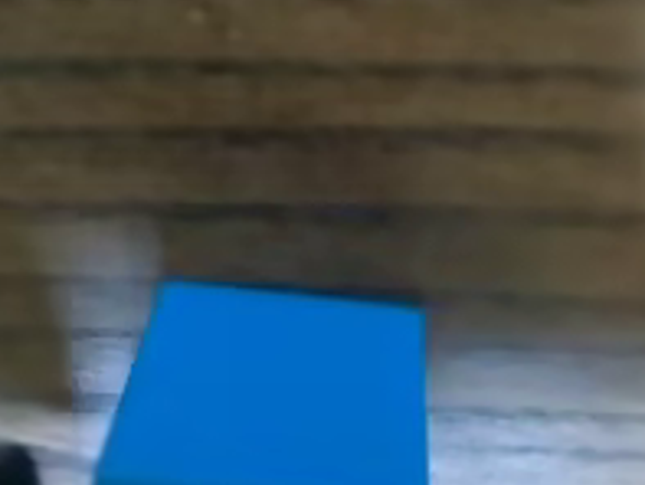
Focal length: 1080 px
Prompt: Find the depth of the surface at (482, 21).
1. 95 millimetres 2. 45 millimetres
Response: 1. 95 millimetres

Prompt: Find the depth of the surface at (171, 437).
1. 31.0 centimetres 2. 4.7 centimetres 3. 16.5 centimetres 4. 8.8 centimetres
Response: 4. 8.8 centimetres

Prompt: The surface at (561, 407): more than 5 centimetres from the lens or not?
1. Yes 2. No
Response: 1. Yes

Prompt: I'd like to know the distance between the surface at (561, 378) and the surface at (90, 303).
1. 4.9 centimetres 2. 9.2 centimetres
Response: 1. 4.9 centimetres

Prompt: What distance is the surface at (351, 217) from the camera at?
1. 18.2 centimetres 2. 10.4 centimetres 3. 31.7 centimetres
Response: 2. 10.4 centimetres

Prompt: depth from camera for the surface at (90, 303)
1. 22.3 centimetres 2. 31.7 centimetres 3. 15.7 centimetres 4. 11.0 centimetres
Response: 4. 11.0 centimetres

